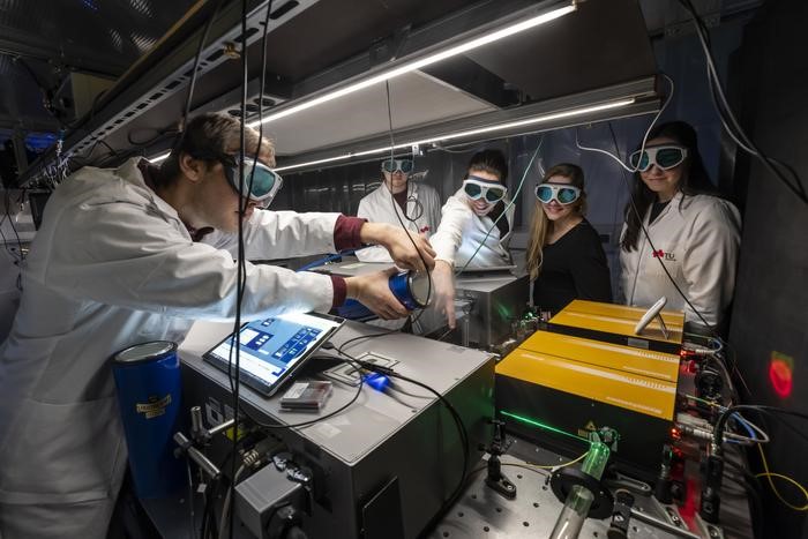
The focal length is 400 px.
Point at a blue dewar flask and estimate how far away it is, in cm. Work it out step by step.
Position in the image: (150, 416)
Opposite edges: (144, 343), (158, 496)
Span in the image = √((158 - 144)² + (496 - 343)²) = 154 px
Real span ≈ 33.2 cm
Distance = focal length × real span / span in the image = 400 × 33.2 / 154 = 86.2 cm
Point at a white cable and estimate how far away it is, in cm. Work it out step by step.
Position in the image: (644, 137)
Opposite edges: (605, 154), (675, 88)
Span in the image = √((675 - 605)² + (154 - 88)²) = 96 px
Real span ≈ 32.2 cm
Distance = focal length × real span / span in the image = 400 × 32.2 / 96 = 134.2 cm
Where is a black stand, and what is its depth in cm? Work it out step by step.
Position in the image: (496, 465)
Opposite edges: (494, 419), (502, 495)
Span in the image = √((502 - 494)² + (495 - 419)²) = 76 px
Real span ≈ 15.2 cm
Distance = focal length × real span / span in the image = 400 × 15.2 / 76 = 80.0 cm
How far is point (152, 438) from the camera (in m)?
0.867
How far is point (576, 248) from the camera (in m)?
1.677
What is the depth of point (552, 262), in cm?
174.0
